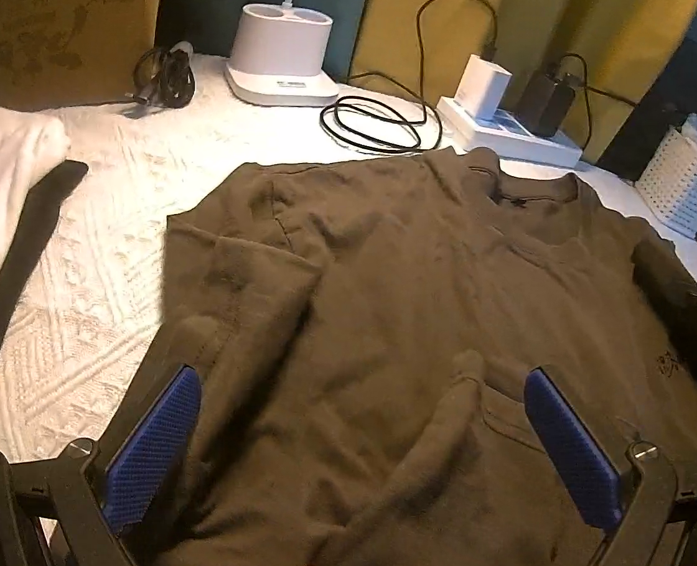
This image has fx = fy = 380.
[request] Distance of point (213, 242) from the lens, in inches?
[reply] Around 6.8 inches
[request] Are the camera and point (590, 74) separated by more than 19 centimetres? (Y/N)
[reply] Y
